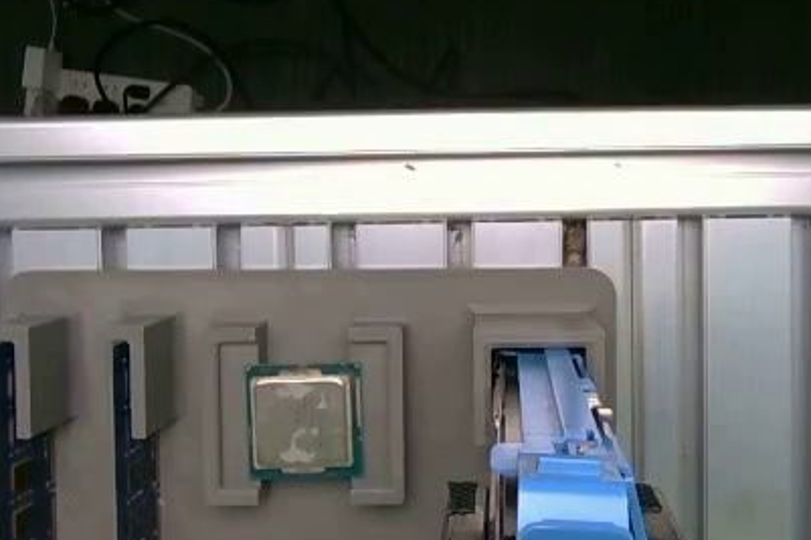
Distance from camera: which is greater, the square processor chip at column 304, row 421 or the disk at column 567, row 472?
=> I'd go with the square processor chip.
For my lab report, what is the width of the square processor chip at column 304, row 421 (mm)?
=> Something like 37 mm.
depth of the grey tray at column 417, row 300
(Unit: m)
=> It's about 0.272 m away.
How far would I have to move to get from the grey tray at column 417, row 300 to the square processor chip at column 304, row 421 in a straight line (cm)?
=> It comes to 5.4 cm.
